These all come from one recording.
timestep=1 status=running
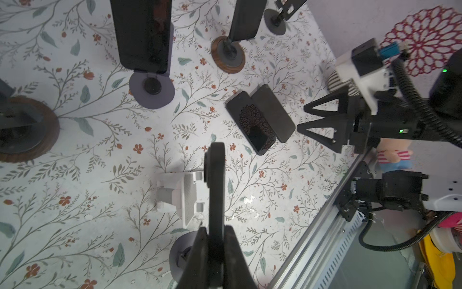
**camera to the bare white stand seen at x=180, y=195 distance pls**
about 8.5 inches

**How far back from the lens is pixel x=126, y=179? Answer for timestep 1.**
about 11.3 inches

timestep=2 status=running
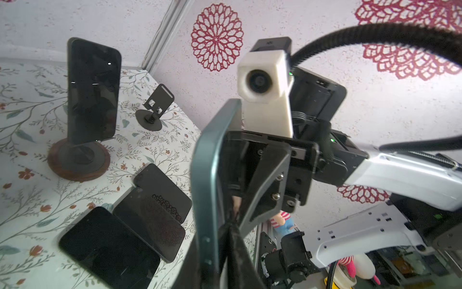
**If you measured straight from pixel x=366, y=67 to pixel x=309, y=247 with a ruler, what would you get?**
about 21.0 inches

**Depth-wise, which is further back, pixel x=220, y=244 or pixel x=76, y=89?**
pixel x=76, y=89

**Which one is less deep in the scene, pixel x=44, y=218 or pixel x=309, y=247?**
pixel x=44, y=218

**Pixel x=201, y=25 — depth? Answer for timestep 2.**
about 24.1 inches

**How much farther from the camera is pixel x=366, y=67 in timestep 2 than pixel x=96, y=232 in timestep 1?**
9.7 inches

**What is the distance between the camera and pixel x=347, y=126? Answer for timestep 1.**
about 9.8 inches

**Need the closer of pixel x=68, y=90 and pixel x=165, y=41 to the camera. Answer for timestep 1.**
pixel x=165, y=41

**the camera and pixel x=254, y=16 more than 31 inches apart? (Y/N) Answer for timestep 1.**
N

